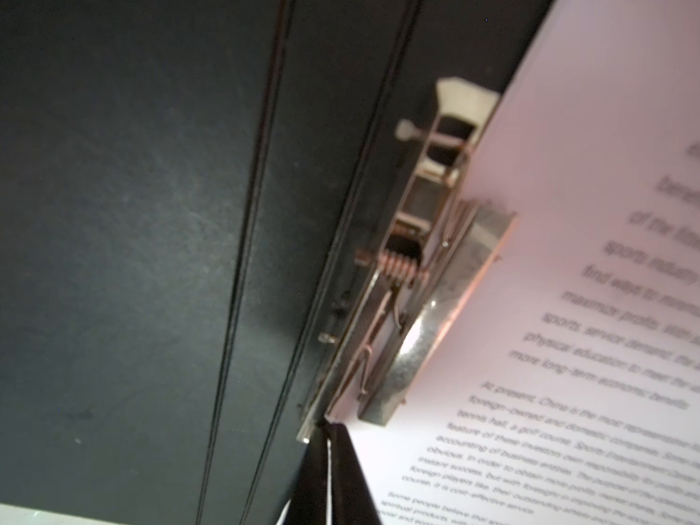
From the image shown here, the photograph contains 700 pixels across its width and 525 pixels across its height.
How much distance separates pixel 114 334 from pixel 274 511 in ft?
0.346

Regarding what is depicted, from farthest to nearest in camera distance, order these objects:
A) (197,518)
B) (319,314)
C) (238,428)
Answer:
(197,518) → (238,428) → (319,314)

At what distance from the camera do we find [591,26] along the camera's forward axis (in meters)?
0.053

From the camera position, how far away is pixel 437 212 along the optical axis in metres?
0.067

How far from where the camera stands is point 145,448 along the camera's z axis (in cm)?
11.1

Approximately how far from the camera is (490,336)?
8.6cm

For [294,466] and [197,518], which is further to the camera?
[197,518]

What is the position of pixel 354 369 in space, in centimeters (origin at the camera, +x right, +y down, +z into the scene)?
(0.1, 2.9, 9.0)

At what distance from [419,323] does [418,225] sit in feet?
0.078

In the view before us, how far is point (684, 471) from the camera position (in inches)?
4.61

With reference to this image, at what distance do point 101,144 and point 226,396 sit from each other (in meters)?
0.074

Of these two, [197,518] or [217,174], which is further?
[197,518]

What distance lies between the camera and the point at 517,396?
9.7cm

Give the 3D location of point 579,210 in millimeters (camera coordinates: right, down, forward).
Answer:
(48, -10, 69)

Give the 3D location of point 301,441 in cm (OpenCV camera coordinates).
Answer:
(-1.8, 6.0, 10.9)

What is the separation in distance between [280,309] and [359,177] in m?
0.038

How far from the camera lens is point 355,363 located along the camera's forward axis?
0.089 m

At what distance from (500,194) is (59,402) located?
0.144 meters

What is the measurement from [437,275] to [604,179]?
0.120 feet

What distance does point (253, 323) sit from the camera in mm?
82

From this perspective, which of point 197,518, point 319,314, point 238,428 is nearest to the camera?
point 319,314

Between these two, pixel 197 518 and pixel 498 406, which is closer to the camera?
pixel 498 406

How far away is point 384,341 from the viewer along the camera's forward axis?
0.086 metres
